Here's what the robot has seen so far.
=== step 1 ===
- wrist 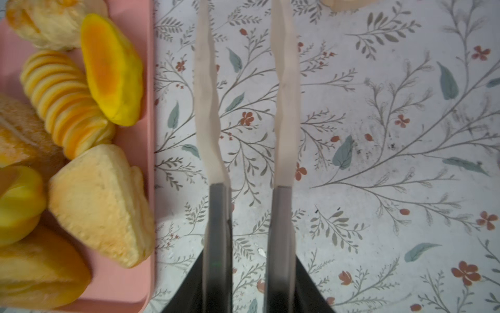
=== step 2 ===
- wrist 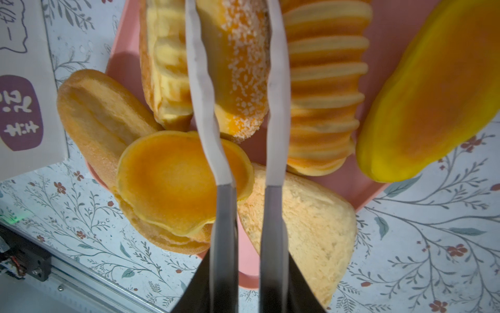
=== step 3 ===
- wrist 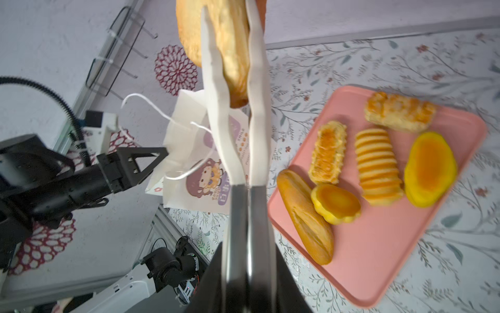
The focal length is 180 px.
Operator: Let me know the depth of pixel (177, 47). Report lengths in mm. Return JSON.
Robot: {"estimate_mm": 652}
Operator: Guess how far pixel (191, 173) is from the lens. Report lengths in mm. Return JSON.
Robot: {"estimate_mm": 294}
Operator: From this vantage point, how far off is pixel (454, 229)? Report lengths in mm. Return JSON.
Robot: {"estimate_mm": 284}
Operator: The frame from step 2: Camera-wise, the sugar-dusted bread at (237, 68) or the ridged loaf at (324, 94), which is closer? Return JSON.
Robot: {"estimate": "sugar-dusted bread"}
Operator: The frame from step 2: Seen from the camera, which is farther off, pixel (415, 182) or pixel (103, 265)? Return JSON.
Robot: {"estimate": "pixel (103, 265)"}
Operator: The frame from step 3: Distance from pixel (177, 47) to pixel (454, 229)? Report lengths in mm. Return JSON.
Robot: {"estimate_mm": 856}
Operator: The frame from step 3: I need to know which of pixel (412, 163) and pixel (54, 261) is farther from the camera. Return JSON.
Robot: {"estimate": "pixel (54, 261)"}
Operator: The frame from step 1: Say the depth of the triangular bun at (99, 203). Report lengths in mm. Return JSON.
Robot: {"estimate_mm": 163}
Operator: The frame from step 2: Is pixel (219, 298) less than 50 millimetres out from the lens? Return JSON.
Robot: {"estimate": false}
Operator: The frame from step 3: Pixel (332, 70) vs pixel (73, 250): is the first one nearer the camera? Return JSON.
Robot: {"estimate": true}
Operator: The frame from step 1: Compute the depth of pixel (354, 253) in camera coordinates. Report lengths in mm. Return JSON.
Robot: {"estimate_mm": 167}
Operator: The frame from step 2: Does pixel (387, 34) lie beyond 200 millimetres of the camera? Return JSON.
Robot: {"estimate": false}
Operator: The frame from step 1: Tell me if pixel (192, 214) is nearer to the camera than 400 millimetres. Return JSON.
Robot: {"estimate": true}
